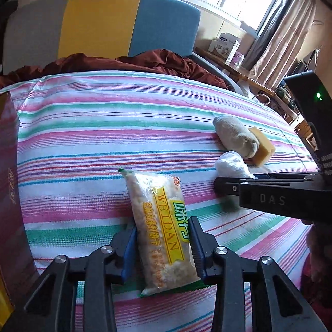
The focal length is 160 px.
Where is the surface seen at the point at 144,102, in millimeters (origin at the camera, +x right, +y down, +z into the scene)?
(-36, -106, 247)

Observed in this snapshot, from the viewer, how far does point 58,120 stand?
0.170 meters

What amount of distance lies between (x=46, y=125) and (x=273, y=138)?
49.3 cm

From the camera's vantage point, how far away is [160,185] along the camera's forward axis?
4.74 inches

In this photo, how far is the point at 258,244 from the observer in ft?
0.485

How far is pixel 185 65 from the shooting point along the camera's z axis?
528 mm

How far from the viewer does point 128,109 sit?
8.78 inches

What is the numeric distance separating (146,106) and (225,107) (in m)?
0.211

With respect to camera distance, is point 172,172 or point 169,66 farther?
point 169,66

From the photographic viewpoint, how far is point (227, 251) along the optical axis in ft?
0.230

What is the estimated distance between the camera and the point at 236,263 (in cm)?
6.0

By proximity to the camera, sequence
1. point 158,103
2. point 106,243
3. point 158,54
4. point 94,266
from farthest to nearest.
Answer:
point 158,54, point 158,103, point 106,243, point 94,266

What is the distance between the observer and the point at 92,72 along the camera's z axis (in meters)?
0.279

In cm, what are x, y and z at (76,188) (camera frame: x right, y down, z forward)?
(-8.3, 2.0, 12.8)

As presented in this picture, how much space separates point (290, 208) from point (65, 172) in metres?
0.188

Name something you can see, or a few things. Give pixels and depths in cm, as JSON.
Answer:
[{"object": "snack packet", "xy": [162, 230], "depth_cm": 10.0}]

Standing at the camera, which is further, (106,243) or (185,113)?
(185,113)

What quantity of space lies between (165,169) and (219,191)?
67mm
